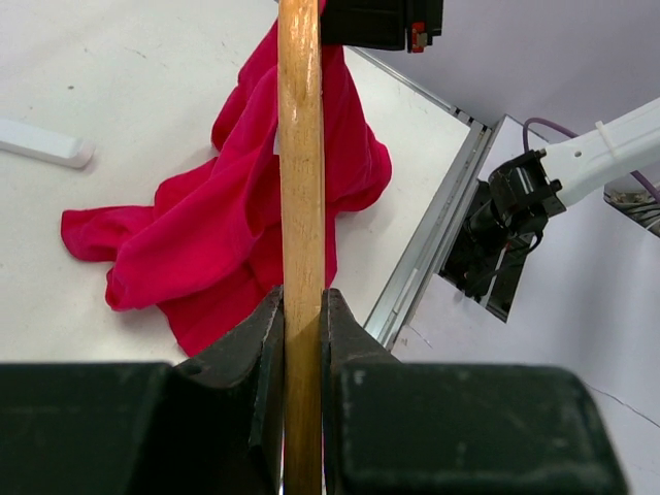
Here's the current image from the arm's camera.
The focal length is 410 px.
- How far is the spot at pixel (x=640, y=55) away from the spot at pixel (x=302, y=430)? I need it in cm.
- 74.7 centimetres.
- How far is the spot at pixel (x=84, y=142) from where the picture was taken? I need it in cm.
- 45.7 centimetres.
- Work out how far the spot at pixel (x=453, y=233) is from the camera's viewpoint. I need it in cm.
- 58.3 centimetres.
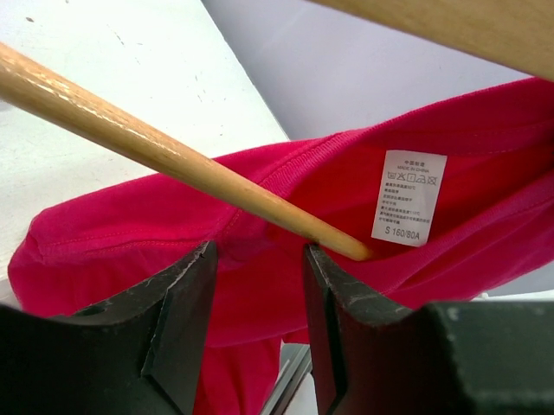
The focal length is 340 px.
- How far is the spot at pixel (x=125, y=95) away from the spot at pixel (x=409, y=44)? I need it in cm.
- 49.8 centimetres.
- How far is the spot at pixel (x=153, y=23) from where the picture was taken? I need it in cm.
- 53.7 centimetres.
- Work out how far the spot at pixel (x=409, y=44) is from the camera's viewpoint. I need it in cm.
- 61.2 centimetres.
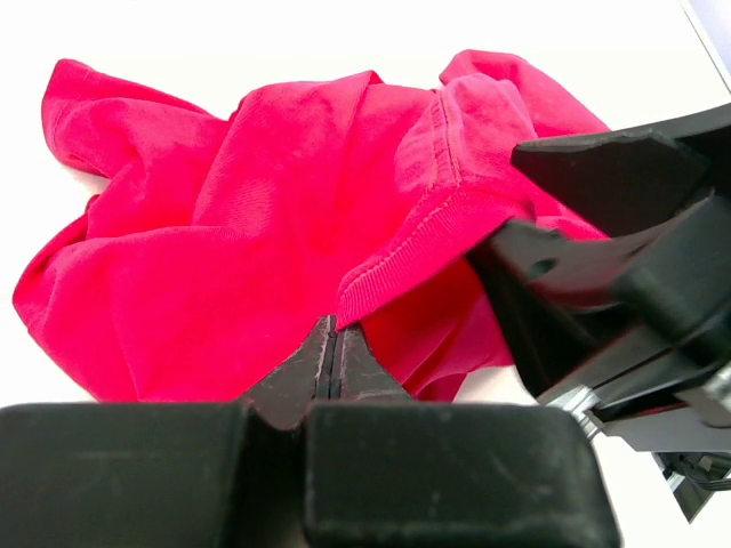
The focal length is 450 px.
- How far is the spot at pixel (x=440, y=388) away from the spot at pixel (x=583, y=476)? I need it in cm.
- 24.7 centimetres.
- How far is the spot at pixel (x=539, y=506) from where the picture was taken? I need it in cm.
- 3.0 centimetres.
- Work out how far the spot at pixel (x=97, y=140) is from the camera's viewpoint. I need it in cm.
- 22.6 centimetres.
